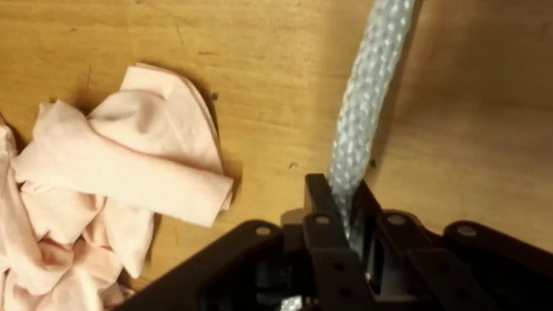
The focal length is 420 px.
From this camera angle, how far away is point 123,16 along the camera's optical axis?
0.769ft

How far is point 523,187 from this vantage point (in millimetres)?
195

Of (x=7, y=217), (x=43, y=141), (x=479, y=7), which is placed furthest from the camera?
(x=7, y=217)

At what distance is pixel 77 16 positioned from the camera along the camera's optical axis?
0.809 feet

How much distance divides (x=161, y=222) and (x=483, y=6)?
0.235 metres

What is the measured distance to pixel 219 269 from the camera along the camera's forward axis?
10.3 cm

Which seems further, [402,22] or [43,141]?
[43,141]

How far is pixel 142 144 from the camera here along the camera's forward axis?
0.226 m

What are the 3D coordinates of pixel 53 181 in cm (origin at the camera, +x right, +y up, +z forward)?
(-14.2, -1.7, 26.4)

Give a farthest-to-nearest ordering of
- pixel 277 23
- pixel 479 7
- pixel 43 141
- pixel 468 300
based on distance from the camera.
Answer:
pixel 43 141 → pixel 277 23 → pixel 479 7 → pixel 468 300

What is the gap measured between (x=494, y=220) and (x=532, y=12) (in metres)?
0.096

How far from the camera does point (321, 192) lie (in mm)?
151

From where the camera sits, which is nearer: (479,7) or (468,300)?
(468,300)

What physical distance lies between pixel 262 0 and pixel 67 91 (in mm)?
158

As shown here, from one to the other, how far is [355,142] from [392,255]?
5.3 centimetres

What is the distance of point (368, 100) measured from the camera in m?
0.154

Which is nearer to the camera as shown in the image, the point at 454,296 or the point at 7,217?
the point at 454,296

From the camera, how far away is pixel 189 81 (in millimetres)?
228

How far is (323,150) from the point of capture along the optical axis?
0.225 m

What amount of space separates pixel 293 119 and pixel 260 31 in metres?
0.048

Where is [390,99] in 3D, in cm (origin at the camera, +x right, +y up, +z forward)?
(5.3, 2.7, 20.0)

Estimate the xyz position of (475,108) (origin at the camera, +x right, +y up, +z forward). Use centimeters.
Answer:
(8.7, 2.0, 18.8)

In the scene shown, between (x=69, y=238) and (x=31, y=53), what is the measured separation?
13.0cm
